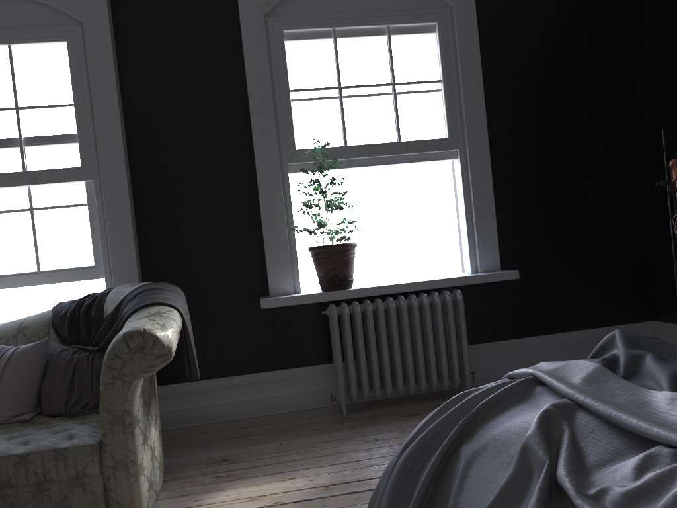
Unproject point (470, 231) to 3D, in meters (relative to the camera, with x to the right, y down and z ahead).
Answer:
(1.05, -0.27, 4.66)

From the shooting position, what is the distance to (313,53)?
14.7 ft

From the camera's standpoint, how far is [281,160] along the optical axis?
4.45m

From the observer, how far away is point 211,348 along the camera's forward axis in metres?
4.49

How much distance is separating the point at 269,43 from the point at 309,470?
307 centimetres

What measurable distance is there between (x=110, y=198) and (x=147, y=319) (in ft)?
5.41

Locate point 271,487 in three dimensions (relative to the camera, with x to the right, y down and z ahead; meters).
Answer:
(-0.36, 1.17, 3.11)

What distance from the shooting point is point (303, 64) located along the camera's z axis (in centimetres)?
448

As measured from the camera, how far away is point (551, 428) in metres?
1.61

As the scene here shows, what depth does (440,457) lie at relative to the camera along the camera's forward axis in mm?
1901

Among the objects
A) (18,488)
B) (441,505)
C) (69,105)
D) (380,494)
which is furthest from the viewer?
(69,105)

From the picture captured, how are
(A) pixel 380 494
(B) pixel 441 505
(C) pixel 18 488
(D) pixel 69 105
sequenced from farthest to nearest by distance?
(D) pixel 69 105
(C) pixel 18 488
(A) pixel 380 494
(B) pixel 441 505

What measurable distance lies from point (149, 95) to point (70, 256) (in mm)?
1336

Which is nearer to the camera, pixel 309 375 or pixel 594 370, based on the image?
pixel 594 370

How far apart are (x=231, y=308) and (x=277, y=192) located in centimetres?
96

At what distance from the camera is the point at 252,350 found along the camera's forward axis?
14.9 feet

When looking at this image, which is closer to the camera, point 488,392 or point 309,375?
point 488,392

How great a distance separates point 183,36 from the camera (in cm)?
443

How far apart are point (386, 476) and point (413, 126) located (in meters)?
3.14

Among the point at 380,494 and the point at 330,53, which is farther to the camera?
the point at 330,53

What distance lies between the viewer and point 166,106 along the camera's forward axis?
174 inches

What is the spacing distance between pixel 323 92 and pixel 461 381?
2453 millimetres

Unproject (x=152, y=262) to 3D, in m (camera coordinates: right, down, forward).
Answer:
(-1.40, -0.03, 4.42)
